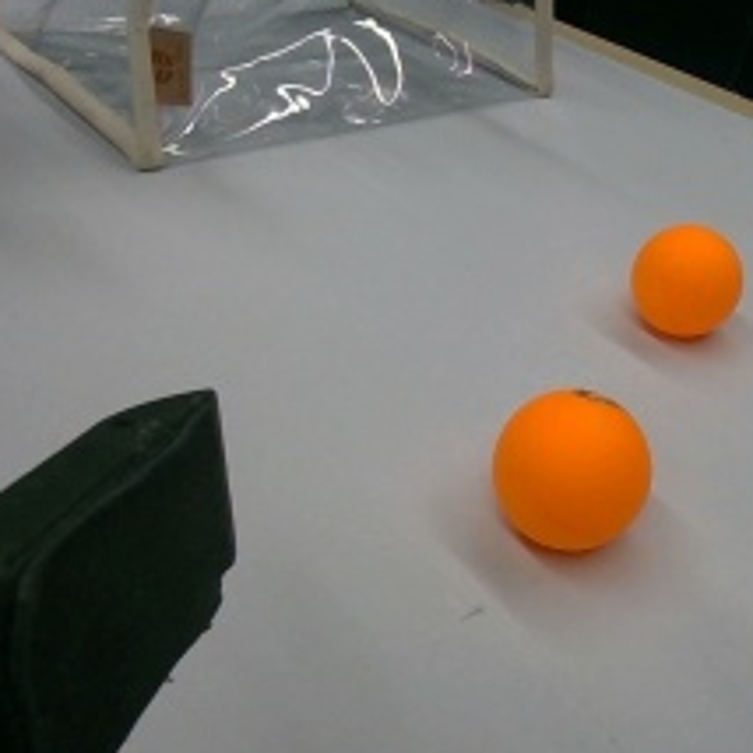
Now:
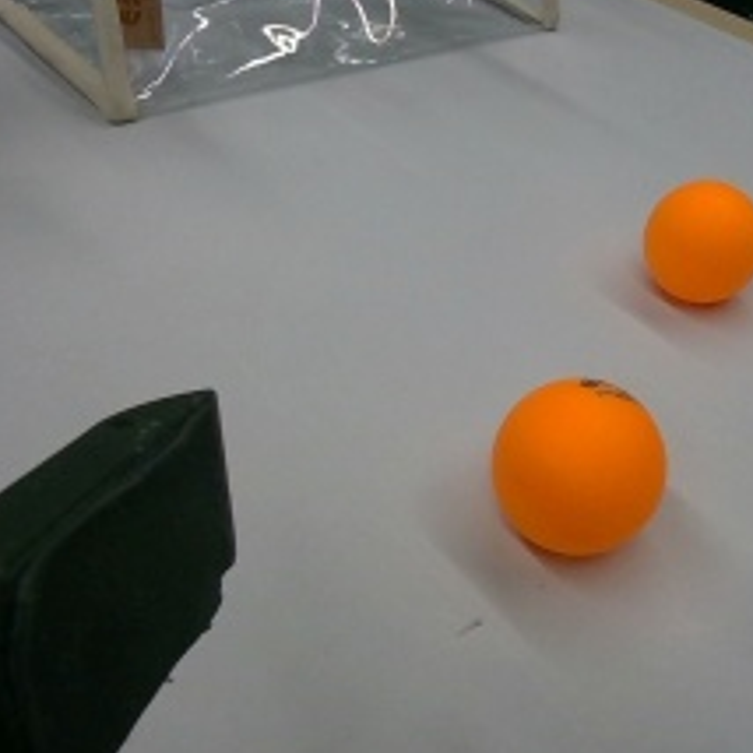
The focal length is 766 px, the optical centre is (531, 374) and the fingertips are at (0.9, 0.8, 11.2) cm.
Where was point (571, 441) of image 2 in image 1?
[566, 444]
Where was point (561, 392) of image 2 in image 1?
[557, 400]
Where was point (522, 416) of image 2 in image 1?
[521, 422]
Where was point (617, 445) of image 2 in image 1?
[608, 448]
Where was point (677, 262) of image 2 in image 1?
[662, 297]
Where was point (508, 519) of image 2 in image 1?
[505, 516]
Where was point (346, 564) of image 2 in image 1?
[354, 556]
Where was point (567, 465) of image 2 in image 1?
[561, 466]
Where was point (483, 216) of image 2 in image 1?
[481, 257]
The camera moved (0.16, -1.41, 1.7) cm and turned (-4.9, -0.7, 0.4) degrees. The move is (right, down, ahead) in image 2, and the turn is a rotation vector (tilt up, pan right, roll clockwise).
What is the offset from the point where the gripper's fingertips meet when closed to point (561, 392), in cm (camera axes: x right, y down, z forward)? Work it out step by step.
Match in image 1: (557, 400)
Lens distortion: small
Corrected for the turn = (557, 400) rotated by (4.9, 0.7, -0.4) degrees = (566, 334)
Shift in y = 334 - 392 = -58 px
Pixels from centre = 334 - 374 = -40 px
Depth = (focal length * move down - pixels from centre * move ahead) / shift = (766 * (-1.41) - (-40) * 1.7) / (-58) = (-1080.06 - (-68)) / (-58) = -1012.06 / (-58) = 17.4 cm
Right of the camera = (x - centre x) * depth / focal length = (561 - 531) * 17.4 / 766 = 0.7 cm
Down from the camera = (y - centre y) * depth / focal length = (392 - 374) * 17.4 / 766 = 0.4 cm
From the fingertips = (right, down, depth) - fingertips = (0.7, 0.4, 17.4) - (0.9, 0.8, 11.2) = (-0.2, -0.4, 6.2) cm
Between the fingers? no
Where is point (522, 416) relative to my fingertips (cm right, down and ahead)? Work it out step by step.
Match in image 1: (521, 422)
Lens distortion: small
Corrected for the turn = (521, 422) rotated by (4.9, 0.7, -0.4) degrees = (530, 356)
Shift in y = 356 - 416 = -60 px
Pixels from centre = 356 - 374 = -18 px
Depth = (focal length * move down - pixels from centre * move ahead) / shift = (766 * (-1.41) - (-18) * 1.7) / (-60) = (-1080.06 - (-30.6)) / (-60) = -1049.46 / (-60) = 17.5 cm
Right of the camera = (x - centre x) * depth / focal length = (522 - 531) * 17.5 / 766 = -0.2 cm
Down from the camera = (y - centre y) * depth / focal length = (416 - 374) * 17.5 / 766 = 1.0 cm
From the fingertips = (right, down, depth) - fingertips = (-0.2, 1.0, 17.5) - (0.9, 0.8, 11.2) = (-1.1, 0.2, 6.3) cm
Between the fingers? no
